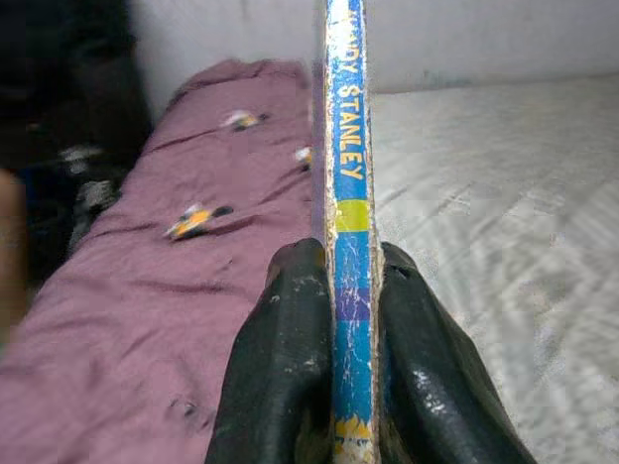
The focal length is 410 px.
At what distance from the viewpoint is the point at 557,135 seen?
0.972m

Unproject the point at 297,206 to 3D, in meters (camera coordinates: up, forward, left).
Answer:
(0.046, 0.743, 0.023)

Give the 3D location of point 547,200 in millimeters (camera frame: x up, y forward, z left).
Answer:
(58, 745, -444)

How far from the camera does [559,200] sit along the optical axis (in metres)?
0.742

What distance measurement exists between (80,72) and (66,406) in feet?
2.719

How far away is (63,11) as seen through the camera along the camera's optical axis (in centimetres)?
89.7

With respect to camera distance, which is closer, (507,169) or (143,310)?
(143,310)

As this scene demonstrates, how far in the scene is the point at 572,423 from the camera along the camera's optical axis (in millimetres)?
413

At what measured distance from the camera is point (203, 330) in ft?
1.729

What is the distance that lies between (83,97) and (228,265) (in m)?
0.696

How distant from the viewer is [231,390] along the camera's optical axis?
0.061 metres

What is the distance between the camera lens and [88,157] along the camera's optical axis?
1.110 meters

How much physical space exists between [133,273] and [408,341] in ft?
2.163

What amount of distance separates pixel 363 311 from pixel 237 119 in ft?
3.688

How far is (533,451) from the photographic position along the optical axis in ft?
1.300

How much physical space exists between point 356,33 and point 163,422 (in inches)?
15.98

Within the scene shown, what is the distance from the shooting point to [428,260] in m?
0.637

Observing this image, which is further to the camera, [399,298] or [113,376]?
[113,376]

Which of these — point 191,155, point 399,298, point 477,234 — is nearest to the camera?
point 399,298

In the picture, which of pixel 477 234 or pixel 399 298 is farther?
pixel 477 234

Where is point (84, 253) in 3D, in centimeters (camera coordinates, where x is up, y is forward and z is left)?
(-3.8, 72.5, 40.2)

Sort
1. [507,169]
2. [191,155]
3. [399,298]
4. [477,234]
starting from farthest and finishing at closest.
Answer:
1. [191,155]
2. [507,169]
3. [477,234]
4. [399,298]

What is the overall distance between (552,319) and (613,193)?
0.387m
